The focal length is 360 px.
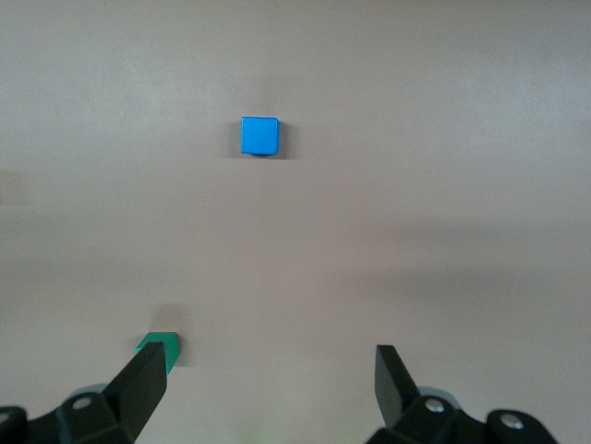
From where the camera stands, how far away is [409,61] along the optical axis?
1.669 ft

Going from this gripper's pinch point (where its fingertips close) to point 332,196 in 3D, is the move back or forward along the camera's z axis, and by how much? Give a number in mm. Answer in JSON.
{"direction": "forward", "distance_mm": 390}

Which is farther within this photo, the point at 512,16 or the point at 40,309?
the point at 40,309

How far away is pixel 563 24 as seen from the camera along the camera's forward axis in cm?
49.6

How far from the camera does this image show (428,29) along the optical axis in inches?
19.64

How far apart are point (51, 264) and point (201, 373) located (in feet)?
1.02

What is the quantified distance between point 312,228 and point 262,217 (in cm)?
8.0

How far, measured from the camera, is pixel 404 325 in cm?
60.0

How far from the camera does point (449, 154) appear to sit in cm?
53.8

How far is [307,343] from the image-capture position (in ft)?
2.00

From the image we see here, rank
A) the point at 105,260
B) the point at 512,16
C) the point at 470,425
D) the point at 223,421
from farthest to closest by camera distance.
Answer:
the point at 223,421
the point at 105,260
the point at 512,16
the point at 470,425

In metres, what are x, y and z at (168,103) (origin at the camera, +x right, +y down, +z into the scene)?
(-0.191, -0.177, 0.524)

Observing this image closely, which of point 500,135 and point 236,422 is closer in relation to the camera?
point 500,135

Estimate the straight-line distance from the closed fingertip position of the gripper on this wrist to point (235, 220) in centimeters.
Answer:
41.4

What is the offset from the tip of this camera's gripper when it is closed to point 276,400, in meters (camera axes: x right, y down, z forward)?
(-0.027, 0.258, 0.473)

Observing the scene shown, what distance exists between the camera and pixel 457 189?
54.9 cm

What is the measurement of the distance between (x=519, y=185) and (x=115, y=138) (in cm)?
62.1

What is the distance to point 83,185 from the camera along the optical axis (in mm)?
553

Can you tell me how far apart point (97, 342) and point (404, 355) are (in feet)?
1.74

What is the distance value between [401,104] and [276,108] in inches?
7.20

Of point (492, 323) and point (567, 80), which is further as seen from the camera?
point (492, 323)

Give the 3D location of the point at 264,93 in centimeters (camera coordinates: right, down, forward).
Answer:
(-4.9, -18.9, 52.1)

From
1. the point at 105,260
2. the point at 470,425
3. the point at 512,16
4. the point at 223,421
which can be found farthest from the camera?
the point at 223,421

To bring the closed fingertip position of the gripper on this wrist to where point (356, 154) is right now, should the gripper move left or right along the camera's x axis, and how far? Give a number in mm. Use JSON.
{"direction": "right", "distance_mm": 100}

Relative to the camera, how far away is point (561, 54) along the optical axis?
0.51 metres

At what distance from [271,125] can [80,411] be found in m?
0.42

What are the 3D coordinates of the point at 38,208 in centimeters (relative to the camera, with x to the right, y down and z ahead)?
(-41.2, -2.4, 56.2)
